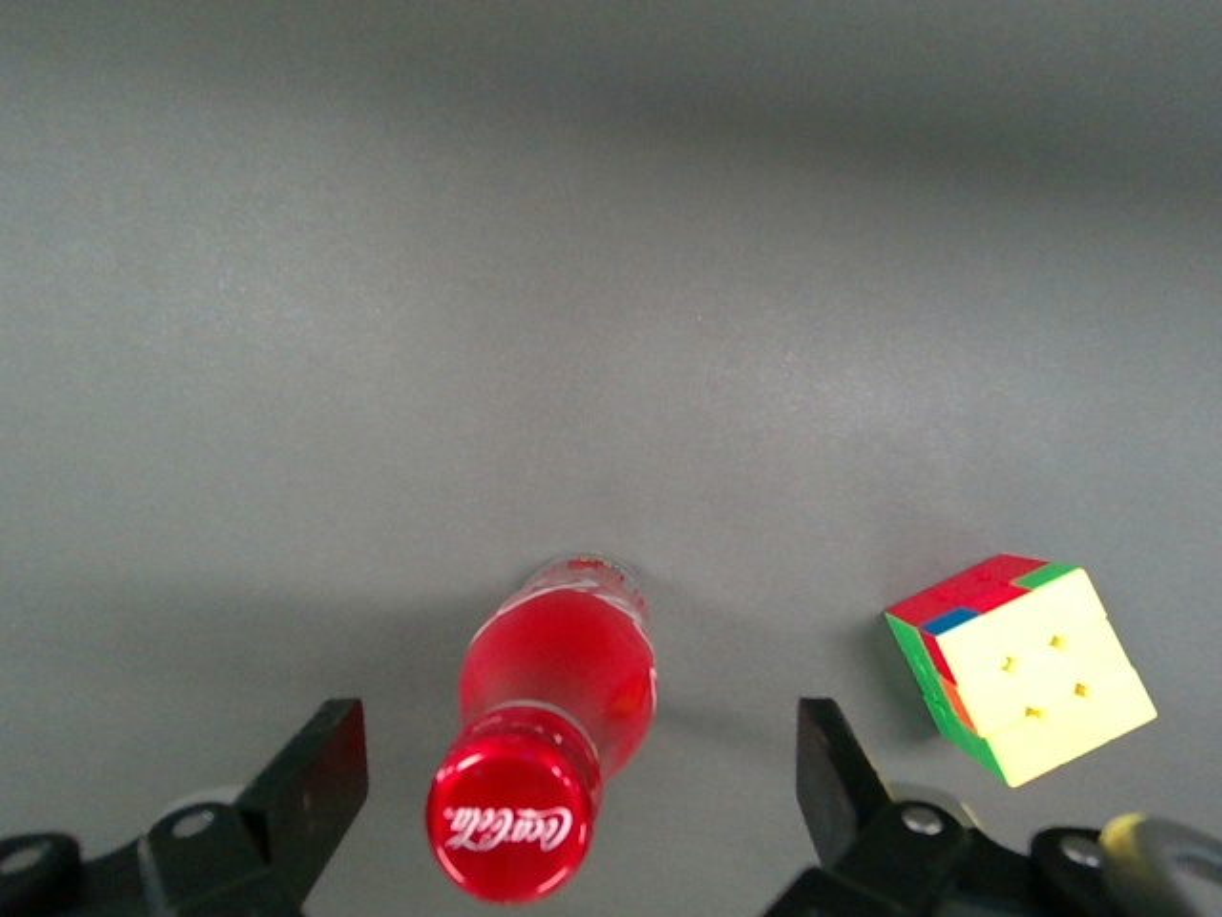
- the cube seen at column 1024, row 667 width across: 7.3 cm.
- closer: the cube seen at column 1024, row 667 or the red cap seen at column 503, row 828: The red cap.
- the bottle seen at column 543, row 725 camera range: 12.8 cm.
